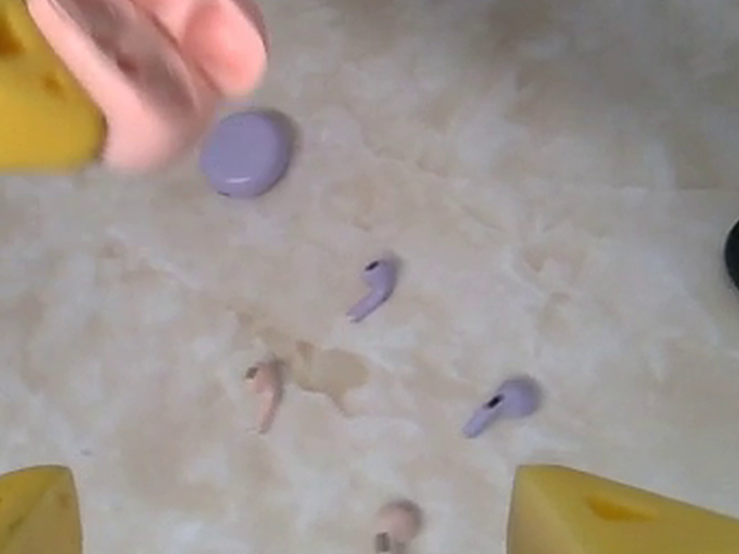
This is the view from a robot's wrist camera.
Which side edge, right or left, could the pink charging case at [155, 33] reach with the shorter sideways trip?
left

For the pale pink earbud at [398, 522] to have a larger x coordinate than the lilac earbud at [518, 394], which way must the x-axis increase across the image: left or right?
left

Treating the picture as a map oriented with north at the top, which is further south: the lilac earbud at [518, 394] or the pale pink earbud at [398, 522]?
the pale pink earbud

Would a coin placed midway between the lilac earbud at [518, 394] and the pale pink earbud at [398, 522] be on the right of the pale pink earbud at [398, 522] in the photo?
yes

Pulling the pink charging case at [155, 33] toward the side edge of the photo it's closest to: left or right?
left

